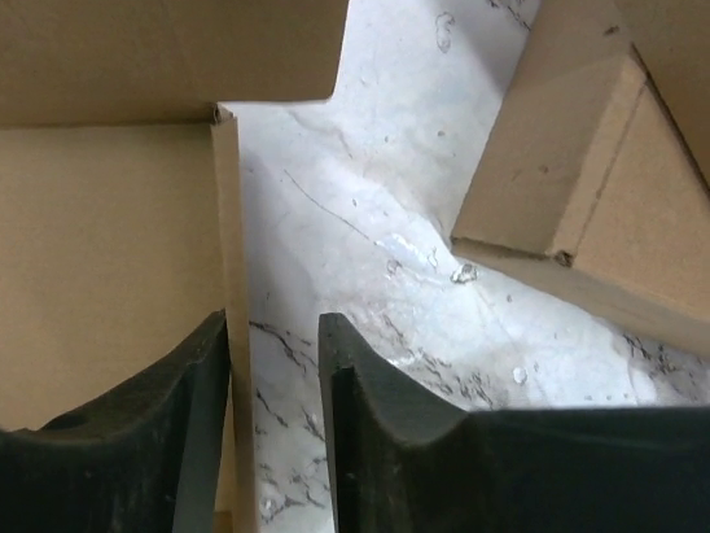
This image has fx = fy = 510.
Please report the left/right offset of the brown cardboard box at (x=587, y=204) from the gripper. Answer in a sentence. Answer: The left-right offset of the brown cardboard box at (x=587, y=204) with respect to the end effector is 6.9 centimetres to the right.
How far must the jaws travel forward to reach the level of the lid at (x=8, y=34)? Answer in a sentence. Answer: In the gripper's forward direction, the gap from the tips to the lid at (x=8, y=34) measures 0.5 centimetres.
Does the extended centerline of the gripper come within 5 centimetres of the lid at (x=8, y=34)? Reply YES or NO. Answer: NO
